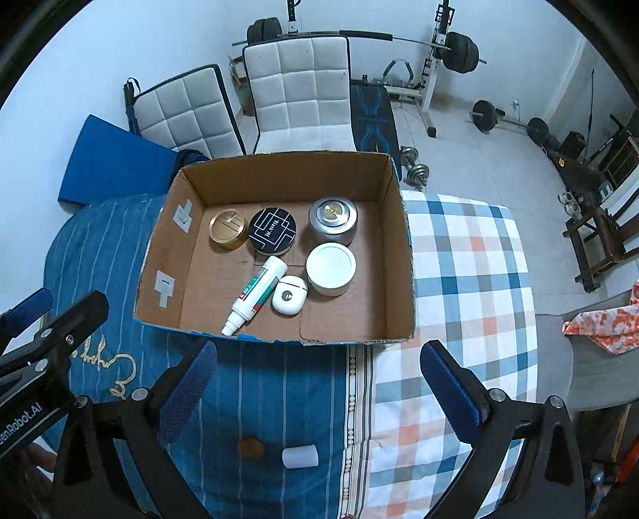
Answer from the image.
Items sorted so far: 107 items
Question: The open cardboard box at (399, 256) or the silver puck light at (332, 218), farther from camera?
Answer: the silver puck light

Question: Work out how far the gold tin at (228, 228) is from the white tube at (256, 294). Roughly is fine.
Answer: 13 cm

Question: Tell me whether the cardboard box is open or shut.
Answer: The cardboard box is open at the top.

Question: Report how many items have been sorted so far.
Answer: 107 items have been sorted so far.

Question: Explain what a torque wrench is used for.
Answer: A torque wrench is used to tighten a bolt or nut to a specific torque.

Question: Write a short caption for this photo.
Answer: A cardboard box of small toiletries and containers sits on blue and checked fabric, with gym equipment in the background.

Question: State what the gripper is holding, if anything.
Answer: The gripper isn't holding anything.

